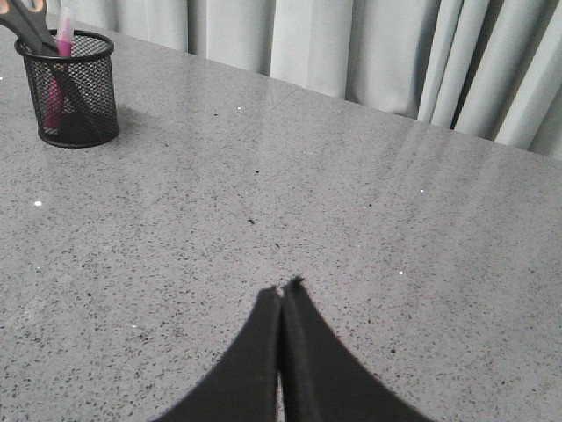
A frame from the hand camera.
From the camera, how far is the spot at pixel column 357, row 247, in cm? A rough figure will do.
Depth: 39 cm.
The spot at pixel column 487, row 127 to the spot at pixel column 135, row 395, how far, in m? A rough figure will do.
About 0.60 m, straight-line.
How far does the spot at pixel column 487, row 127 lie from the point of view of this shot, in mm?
650 mm, roughly.
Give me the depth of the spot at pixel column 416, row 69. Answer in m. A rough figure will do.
Roughly 0.64 m from the viewpoint.
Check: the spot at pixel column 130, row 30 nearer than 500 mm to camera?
no
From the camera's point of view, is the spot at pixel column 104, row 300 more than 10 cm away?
yes
